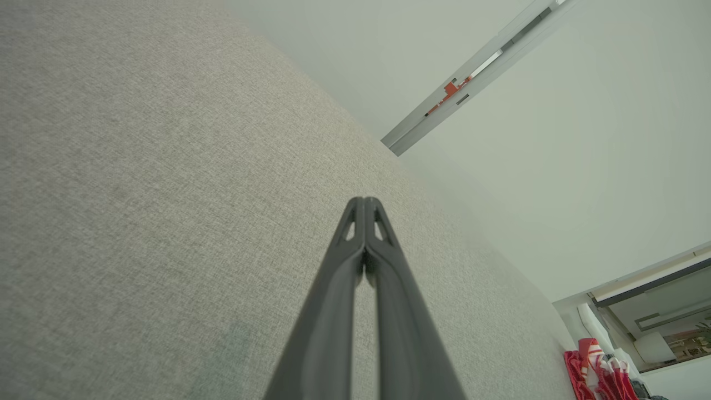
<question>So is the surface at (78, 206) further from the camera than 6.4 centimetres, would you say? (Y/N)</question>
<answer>Y</answer>
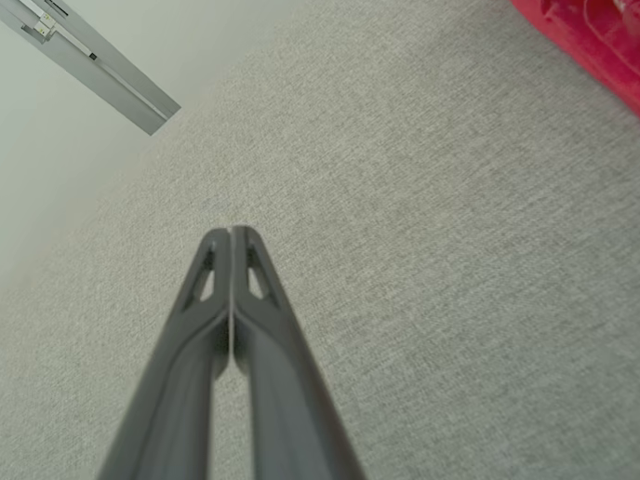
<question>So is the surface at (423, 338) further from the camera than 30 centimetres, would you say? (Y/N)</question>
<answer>N</answer>
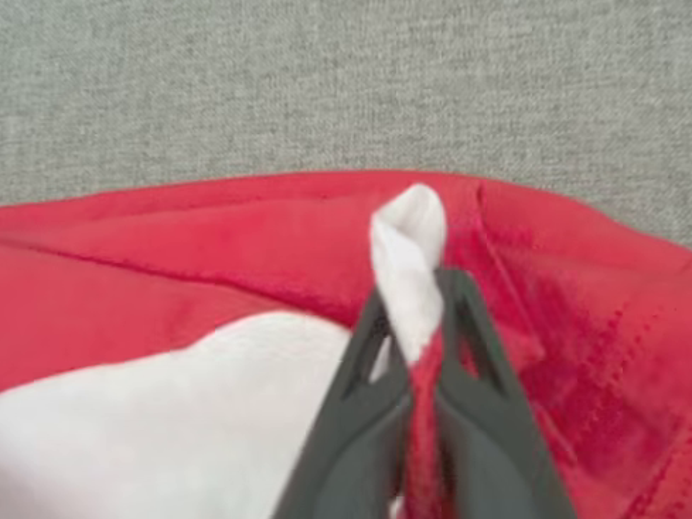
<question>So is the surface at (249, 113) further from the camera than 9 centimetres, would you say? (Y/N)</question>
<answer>Y</answer>
